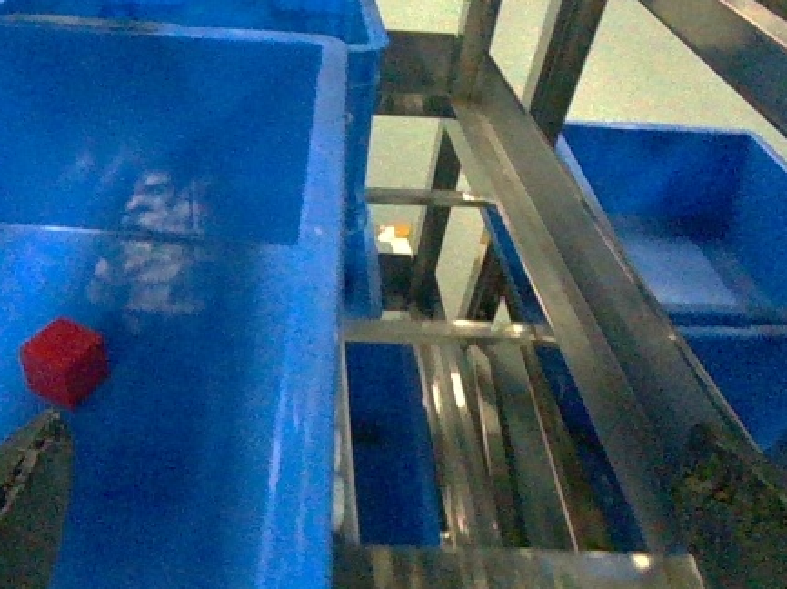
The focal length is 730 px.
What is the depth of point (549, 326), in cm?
58.4
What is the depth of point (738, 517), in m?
0.085
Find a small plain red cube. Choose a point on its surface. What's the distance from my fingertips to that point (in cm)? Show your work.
Where the fingertips would meet: at (372, 441), depth ≈ 10.1 cm
Small plain red cube: at (64, 359), depth ≈ 42.7 cm
Ahead = object depth - fingertip depth = 42.7 - 10.1 = 32.6 cm
Right of the fingertips ≈ -15.2 cm
Down from the fingertips ≈ 2.6 cm
Straight-line distance = sqrt(ahead^2 + right^2 + down^2) = sqrt(32.6^2 + (-15.2)^2 + 2.6^2) = 36.1 cm
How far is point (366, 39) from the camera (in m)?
0.588
